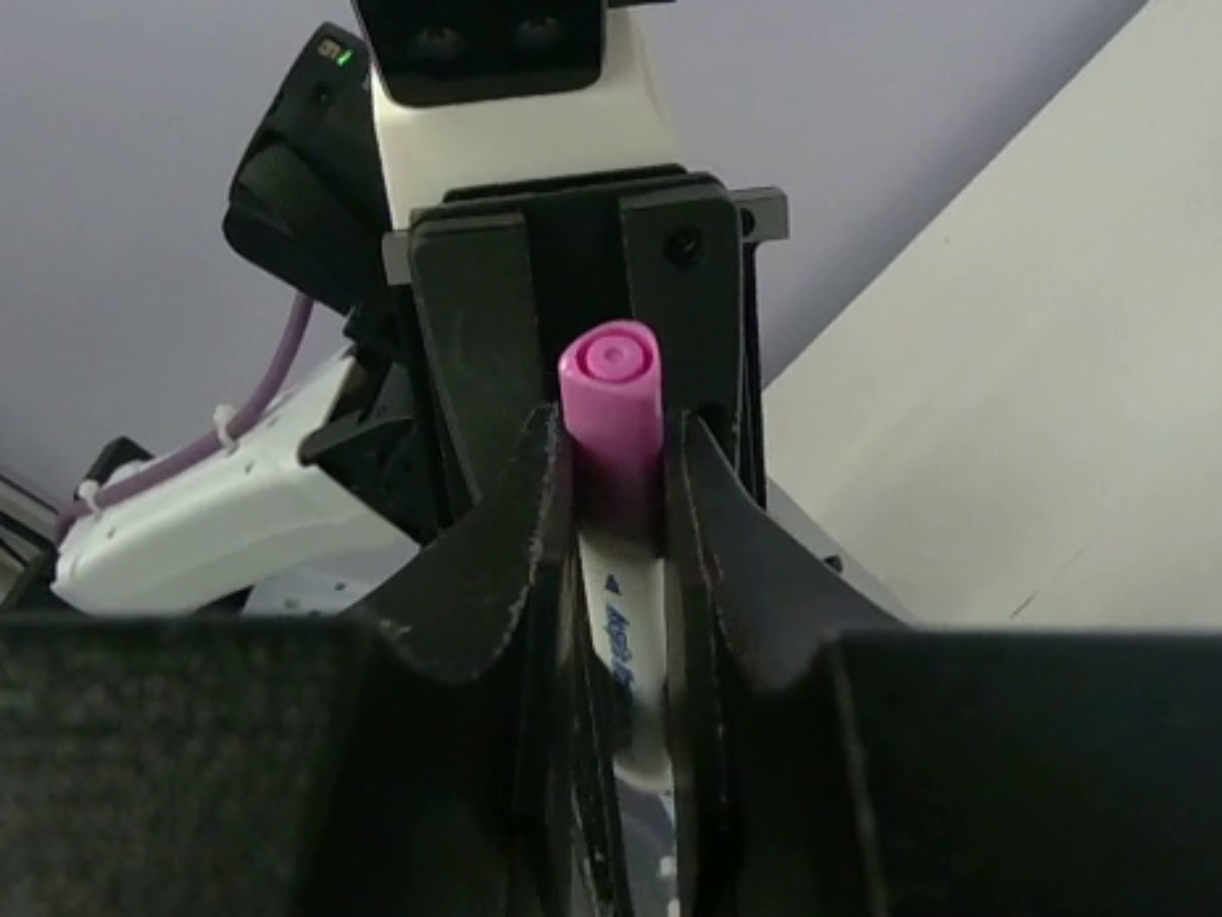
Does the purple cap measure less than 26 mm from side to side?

yes

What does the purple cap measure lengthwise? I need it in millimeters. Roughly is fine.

~25 mm

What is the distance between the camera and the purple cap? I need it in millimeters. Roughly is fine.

~117 mm

